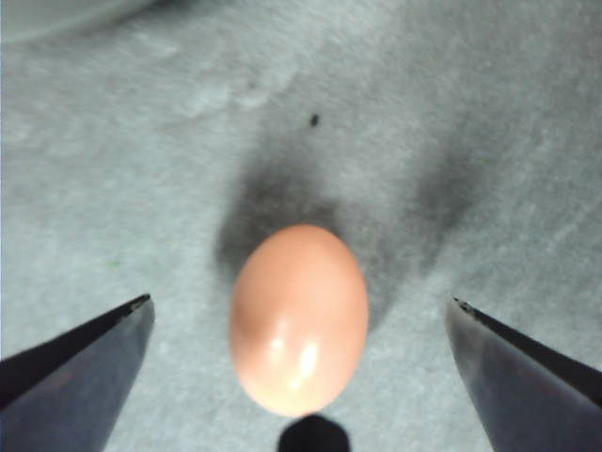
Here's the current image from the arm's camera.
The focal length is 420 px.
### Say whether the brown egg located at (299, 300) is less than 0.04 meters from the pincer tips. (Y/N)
Y

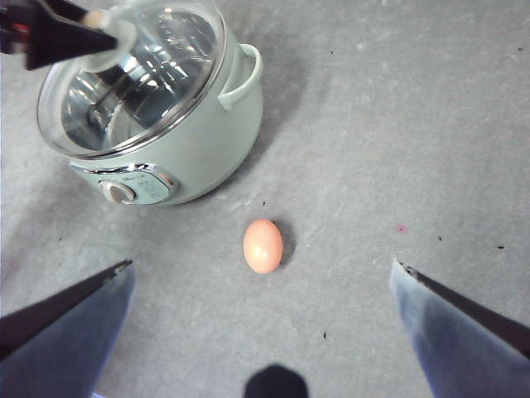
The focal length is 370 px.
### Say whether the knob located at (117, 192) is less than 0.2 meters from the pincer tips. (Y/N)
N

